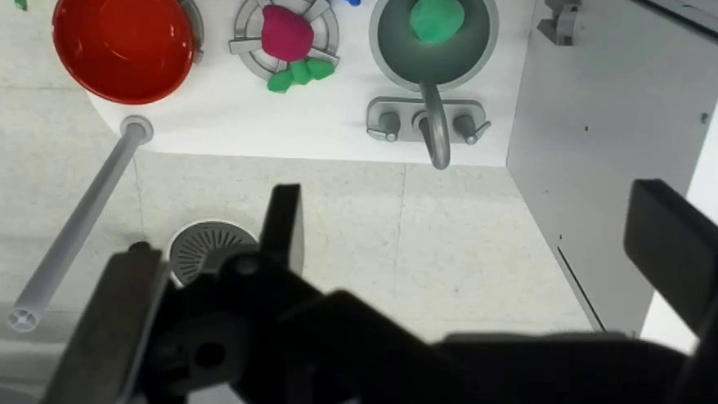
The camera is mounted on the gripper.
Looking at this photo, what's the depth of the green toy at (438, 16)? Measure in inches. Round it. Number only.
29
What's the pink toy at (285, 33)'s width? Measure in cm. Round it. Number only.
6
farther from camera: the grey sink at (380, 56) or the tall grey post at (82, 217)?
grey sink
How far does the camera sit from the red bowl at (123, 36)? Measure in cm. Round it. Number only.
74
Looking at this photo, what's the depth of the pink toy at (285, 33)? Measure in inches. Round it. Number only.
28
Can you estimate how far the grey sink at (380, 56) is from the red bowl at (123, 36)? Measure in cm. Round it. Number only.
32
